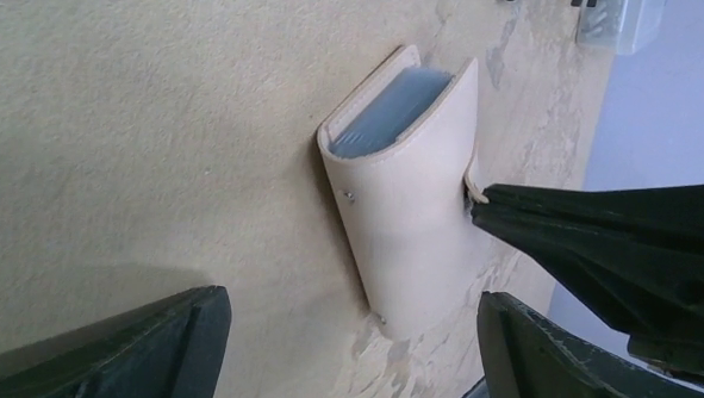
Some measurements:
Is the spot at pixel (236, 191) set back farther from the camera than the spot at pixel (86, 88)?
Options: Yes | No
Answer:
Yes
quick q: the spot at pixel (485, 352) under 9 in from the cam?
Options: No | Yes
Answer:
Yes
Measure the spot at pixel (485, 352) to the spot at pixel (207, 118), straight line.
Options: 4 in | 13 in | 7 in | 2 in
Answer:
4 in
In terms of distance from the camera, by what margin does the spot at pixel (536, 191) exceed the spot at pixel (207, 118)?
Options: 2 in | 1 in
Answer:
2 in
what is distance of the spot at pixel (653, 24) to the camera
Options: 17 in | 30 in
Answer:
17 in
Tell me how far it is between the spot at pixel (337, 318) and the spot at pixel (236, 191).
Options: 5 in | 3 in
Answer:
3 in
